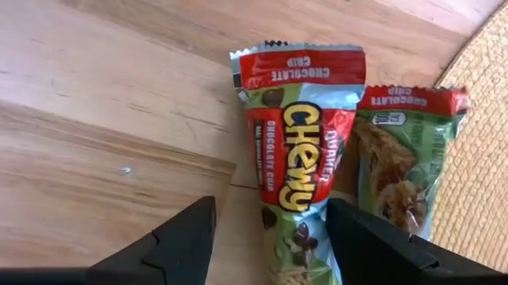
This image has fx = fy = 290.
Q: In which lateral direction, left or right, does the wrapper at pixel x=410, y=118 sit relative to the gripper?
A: Right.
